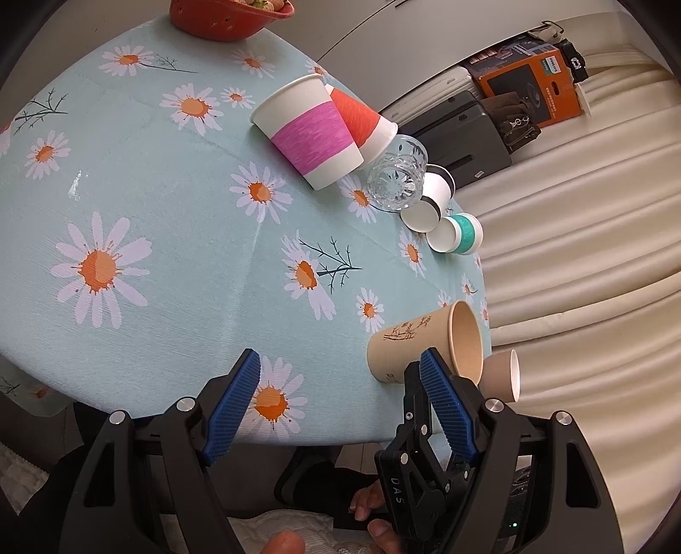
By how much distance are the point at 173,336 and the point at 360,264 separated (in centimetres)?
18.2

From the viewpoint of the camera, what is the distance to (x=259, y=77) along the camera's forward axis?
22.6cm

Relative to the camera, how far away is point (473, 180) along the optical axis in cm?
118.5

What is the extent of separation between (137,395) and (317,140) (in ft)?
0.701

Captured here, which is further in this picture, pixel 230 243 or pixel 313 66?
pixel 313 66

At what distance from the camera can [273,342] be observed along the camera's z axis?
0.170m

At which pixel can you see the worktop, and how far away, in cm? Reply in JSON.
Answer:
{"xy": [170, 222], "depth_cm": 13.7}

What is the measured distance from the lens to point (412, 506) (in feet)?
0.386

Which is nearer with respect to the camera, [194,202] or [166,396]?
[166,396]

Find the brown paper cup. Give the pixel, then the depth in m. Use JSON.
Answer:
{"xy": [422, 341], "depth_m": 0.187}

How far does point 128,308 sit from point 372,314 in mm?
204

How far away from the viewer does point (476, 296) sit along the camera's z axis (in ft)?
1.681

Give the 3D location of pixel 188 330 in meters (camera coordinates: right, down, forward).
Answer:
(-0.089, 0.026, 0.132)

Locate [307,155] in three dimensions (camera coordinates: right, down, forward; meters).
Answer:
(-0.028, -0.106, 0.196)

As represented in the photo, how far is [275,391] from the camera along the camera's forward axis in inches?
6.30

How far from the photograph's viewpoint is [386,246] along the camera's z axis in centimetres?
30.1

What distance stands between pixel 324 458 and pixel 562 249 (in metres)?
1.116

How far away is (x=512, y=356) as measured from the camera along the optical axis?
0.407 m

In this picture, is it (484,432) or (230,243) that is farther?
(230,243)

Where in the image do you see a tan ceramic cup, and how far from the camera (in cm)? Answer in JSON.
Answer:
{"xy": [505, 375], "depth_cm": 36.3}
